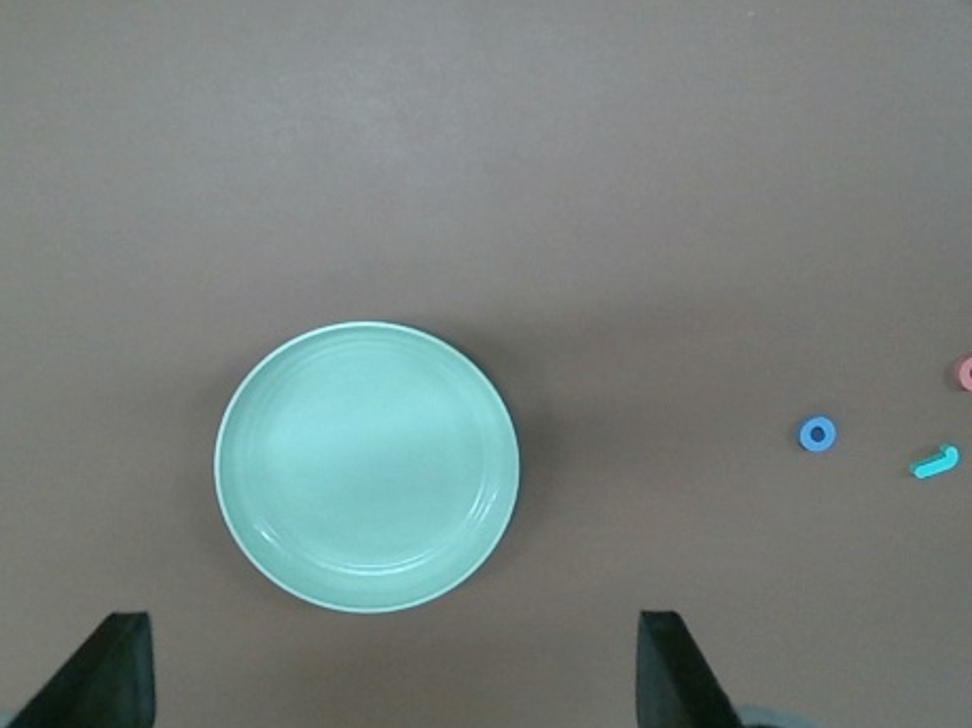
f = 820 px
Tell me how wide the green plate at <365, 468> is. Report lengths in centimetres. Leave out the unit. 19.8
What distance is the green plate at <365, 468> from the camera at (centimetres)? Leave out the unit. 55.4
